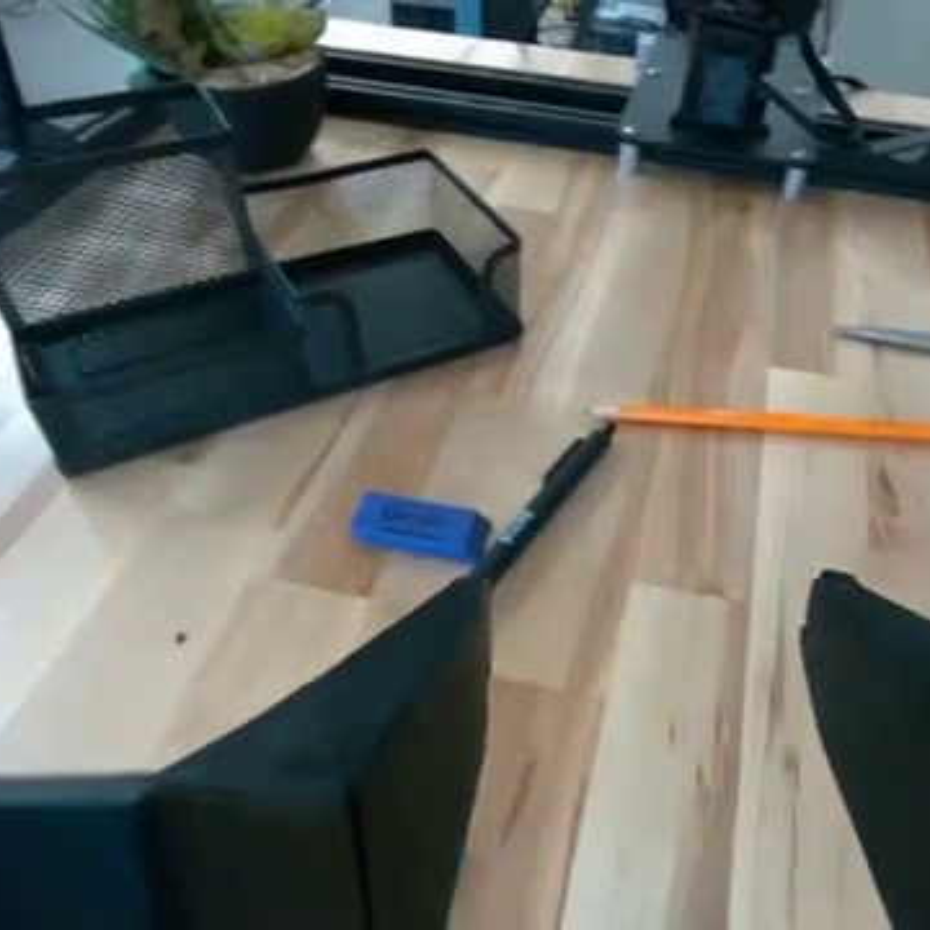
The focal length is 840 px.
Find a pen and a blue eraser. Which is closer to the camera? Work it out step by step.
Pen: pixel (582, 455), depth: about 33.5 cm
Blue eraser: pixel (404, 525), depth: about 30.4 cm
Comparison: 30.4 < 33.5
Closer to the camera: blue eraser
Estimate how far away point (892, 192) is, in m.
0.52
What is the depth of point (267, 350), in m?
0.34
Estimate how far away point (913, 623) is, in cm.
9.0
